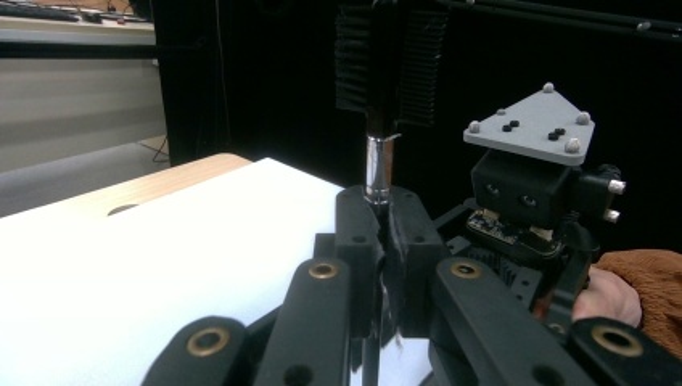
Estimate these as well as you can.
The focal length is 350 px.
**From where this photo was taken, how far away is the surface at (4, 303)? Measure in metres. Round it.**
around 0.28 metres

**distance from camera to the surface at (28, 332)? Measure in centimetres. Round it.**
around 26 centimetres

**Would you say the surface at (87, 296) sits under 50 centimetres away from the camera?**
yes

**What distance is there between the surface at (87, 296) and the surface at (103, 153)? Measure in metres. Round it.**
around 1.74 metres

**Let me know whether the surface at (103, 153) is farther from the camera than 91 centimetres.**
yes

